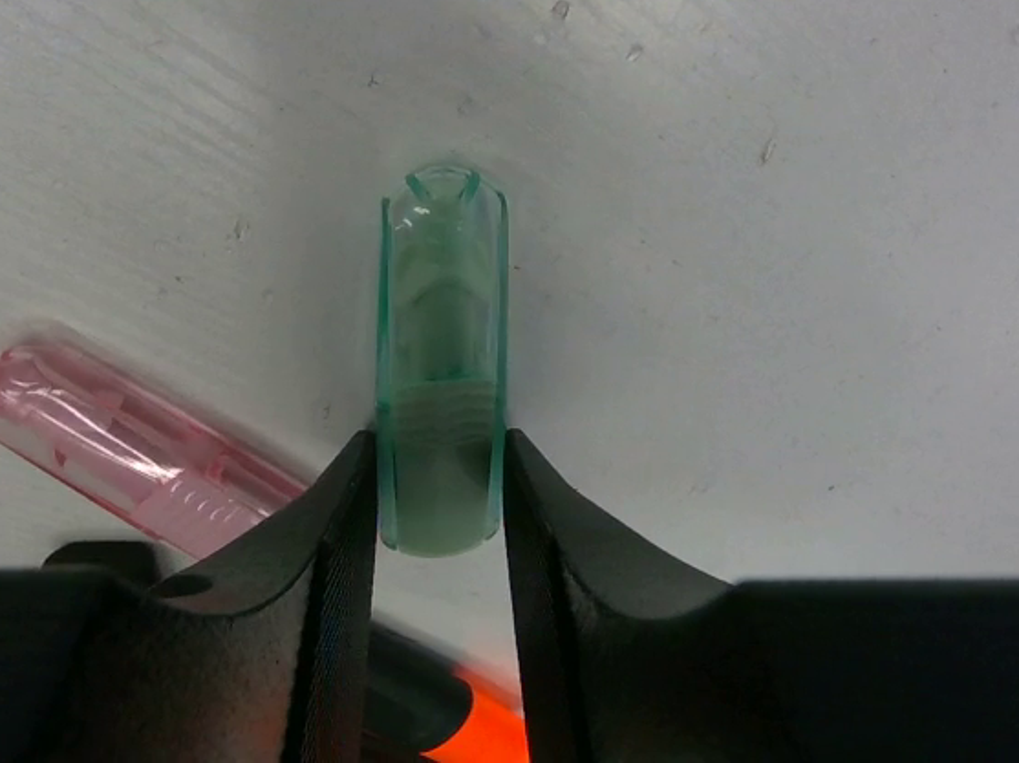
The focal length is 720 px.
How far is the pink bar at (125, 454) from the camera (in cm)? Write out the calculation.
Physical size ≈ 2.5 cm
Edge pixels: (97, 501), (162, 393)
Size in pixels = √((162 - 97)² + (501 - 393)²) = 126 px
Depth = focal length × physical size / size in pixels = 720 × 2.5 / 126 = 14.3 cm
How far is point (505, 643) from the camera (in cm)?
19.9
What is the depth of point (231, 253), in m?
0.124
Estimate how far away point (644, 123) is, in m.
0.116
